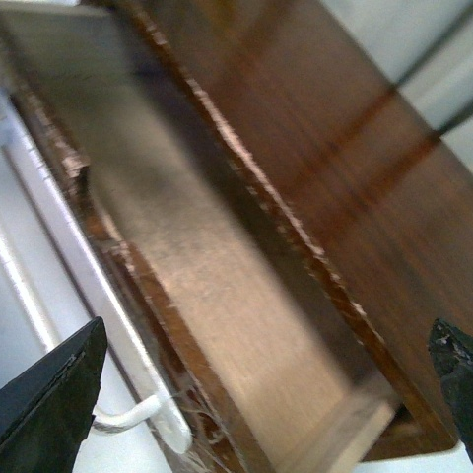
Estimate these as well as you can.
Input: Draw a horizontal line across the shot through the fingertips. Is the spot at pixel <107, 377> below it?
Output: yes
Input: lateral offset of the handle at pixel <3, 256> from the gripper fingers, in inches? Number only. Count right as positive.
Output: -4.3
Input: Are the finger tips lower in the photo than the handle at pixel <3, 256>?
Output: yes
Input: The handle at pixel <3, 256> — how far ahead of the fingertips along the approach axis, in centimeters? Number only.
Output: 7.2
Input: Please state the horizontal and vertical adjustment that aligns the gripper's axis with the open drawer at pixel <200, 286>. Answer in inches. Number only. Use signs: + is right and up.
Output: -1.1, -3.4
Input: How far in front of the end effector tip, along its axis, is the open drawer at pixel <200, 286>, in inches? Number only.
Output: 5.2
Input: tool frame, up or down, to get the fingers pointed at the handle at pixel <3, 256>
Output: down
